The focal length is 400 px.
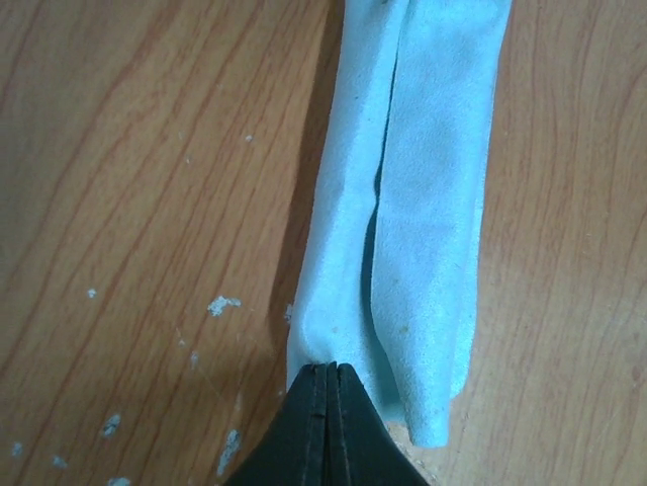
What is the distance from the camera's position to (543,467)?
0.113 metres

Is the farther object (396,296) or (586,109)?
(586,109)

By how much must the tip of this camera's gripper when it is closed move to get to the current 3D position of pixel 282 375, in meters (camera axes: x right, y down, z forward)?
(-0.011, -0.002, 0.003)

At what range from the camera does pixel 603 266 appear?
12.4 centimetres

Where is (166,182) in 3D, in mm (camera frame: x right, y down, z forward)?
(-37, -15, 96)

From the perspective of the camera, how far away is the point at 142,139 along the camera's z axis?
0.095 meters

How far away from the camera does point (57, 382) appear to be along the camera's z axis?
86 millimetres

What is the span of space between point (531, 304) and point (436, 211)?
4.7cm

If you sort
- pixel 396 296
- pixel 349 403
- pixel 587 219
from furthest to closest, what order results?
pixel 587 219, pixel 396 296, pixel 349 403

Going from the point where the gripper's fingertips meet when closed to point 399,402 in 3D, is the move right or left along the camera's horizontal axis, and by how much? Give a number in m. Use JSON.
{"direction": "right", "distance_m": 0.018}

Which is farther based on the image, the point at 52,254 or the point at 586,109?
the point at 586,109

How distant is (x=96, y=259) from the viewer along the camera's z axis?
3.56 inches

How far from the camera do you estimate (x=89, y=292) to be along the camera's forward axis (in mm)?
90

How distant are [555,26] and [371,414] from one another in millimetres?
135

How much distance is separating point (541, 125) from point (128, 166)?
120 mm

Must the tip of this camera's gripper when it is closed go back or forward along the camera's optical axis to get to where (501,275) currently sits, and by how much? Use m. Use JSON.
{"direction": "forward", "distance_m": 0.020}

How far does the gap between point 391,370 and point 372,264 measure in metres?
0.027

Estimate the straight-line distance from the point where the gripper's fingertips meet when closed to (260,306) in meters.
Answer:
0.026

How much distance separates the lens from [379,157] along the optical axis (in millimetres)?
100

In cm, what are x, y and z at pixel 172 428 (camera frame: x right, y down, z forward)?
(-3.4, 4.3, 9.1)

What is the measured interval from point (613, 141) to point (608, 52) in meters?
0.031

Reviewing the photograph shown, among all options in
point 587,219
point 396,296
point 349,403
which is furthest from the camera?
point 587,219

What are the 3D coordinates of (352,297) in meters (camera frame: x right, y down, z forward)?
(0.008, 0.013, 0.098)

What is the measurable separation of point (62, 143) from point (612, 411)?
0.170 m

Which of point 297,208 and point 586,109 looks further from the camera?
point 586,109

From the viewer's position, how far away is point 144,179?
0.310ft

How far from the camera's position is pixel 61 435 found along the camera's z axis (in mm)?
86
